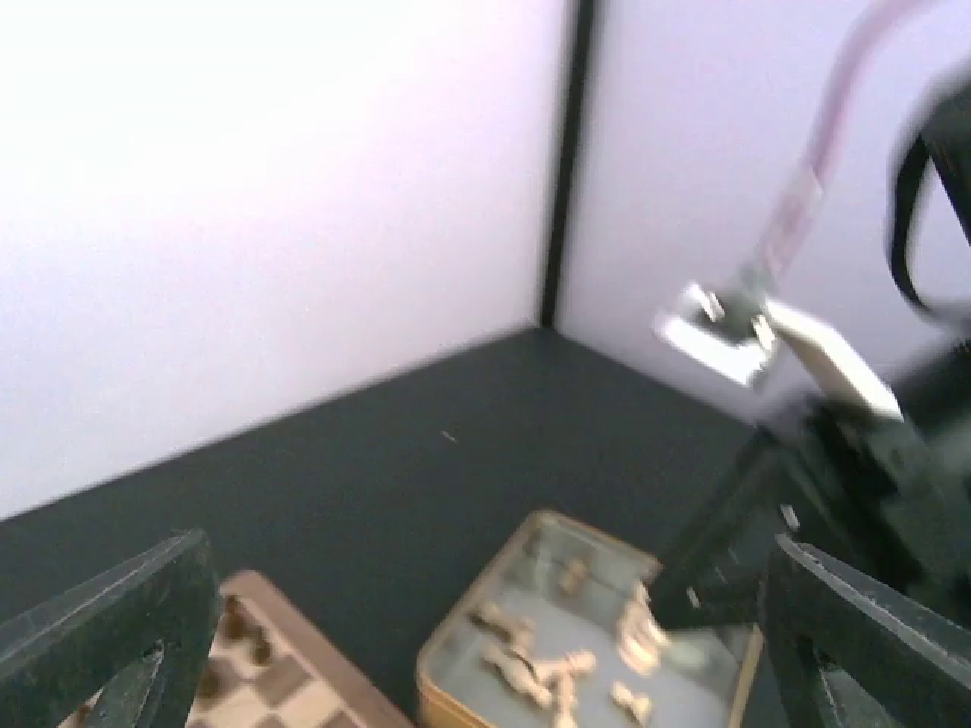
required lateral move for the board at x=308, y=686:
left
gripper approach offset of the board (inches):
7.2
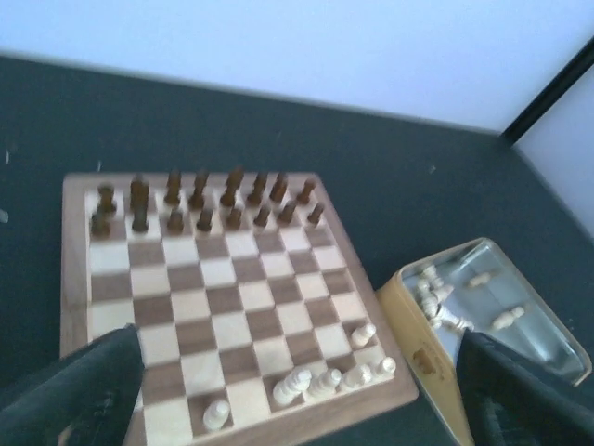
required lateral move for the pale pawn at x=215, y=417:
left
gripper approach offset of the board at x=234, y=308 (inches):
7.5
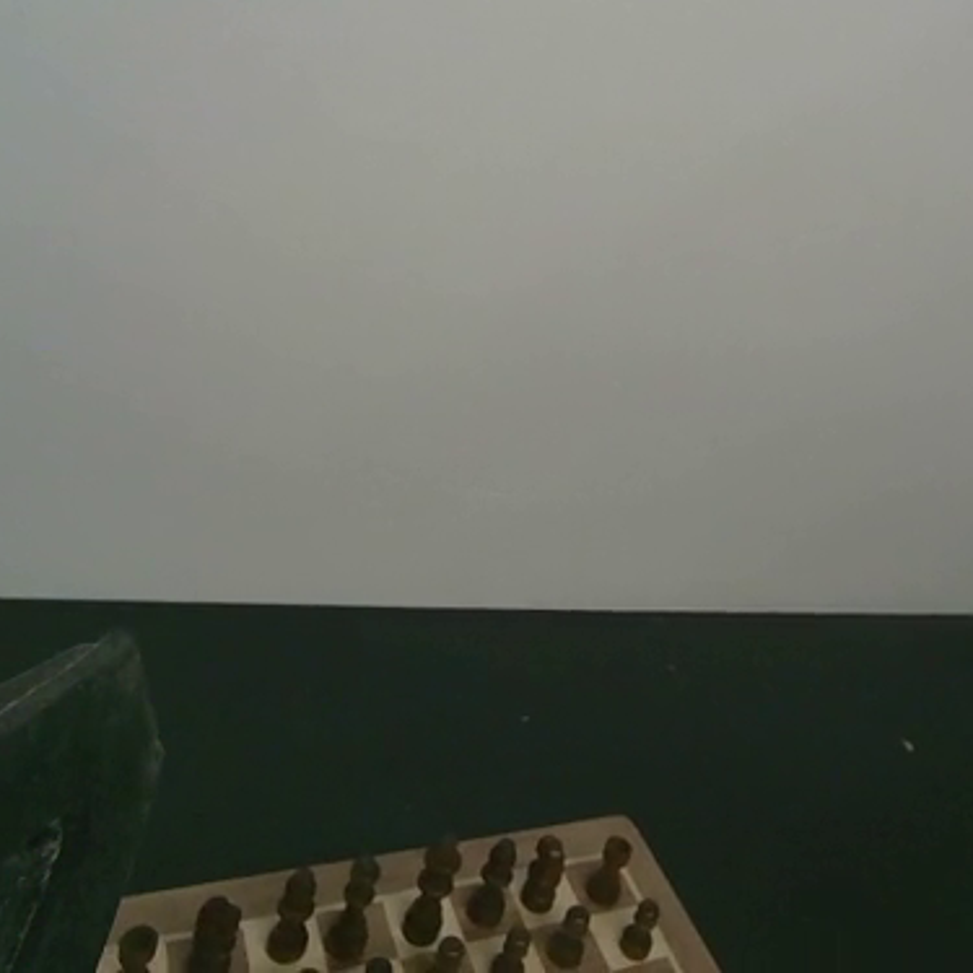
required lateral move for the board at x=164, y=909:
left
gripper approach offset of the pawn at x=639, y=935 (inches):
9.2
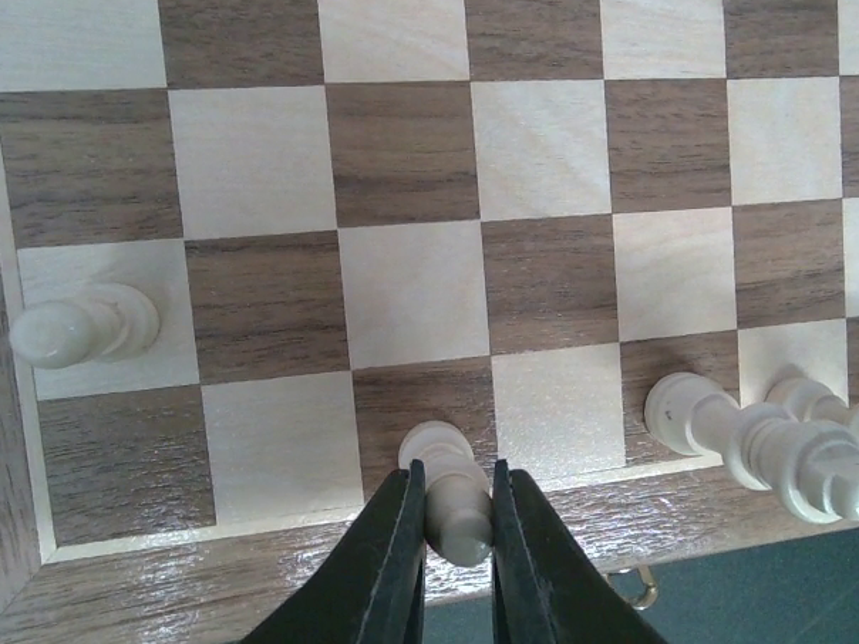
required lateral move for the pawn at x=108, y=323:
left
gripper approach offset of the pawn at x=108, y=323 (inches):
0.4
